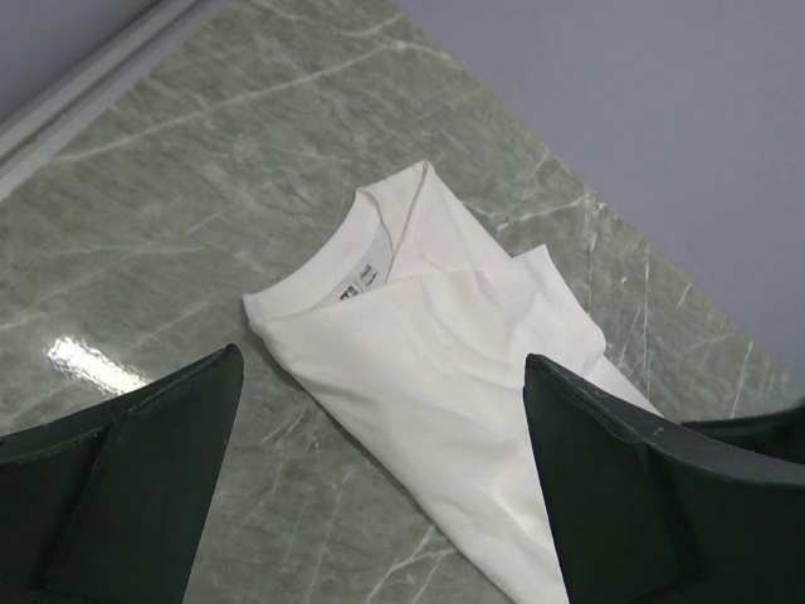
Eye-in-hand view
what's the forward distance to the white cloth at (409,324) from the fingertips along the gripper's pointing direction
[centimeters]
17 cm

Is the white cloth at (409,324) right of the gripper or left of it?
Right

